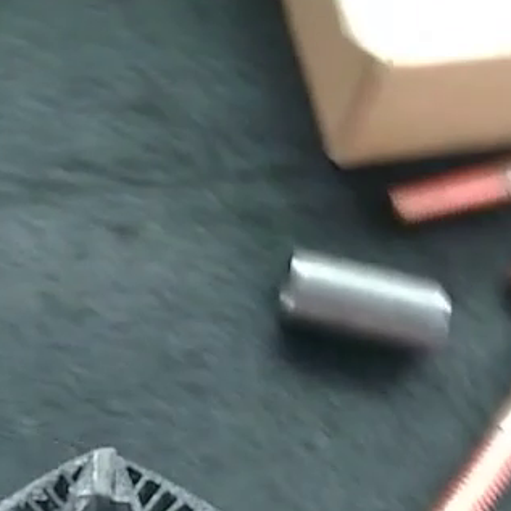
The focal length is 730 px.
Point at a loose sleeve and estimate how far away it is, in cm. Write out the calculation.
Pixel: (365, 299)
Endpoints: (284, 282), (449, 320)
Size in pixels = sqrt((449 - 284)**2 + (320 - 282)**2) = 169 px
Real size ~ 3.6 cm
Distance = focal length * real size / size in pixels = 730 * 3.6 / 169 = 15.6 cm
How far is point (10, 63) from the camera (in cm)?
17.3
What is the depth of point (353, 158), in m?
0.17
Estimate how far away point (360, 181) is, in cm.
17.4
